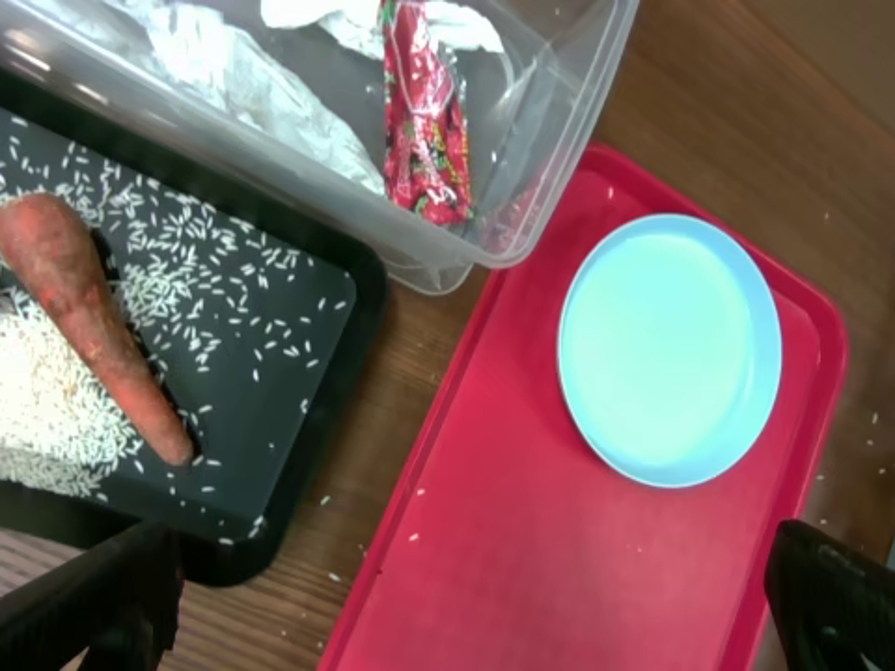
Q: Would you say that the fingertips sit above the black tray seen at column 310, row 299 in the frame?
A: No
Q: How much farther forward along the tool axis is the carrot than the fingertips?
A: 19 centimeters
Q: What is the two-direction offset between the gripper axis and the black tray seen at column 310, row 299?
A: 10 centimeters left and 6 centimeters down
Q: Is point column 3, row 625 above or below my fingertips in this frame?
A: Below
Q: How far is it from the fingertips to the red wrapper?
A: 30 centimeters
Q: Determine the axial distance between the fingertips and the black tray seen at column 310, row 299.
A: 25 centimeters
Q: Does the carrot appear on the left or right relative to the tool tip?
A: Left
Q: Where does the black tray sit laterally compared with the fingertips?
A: 10 centimeters left
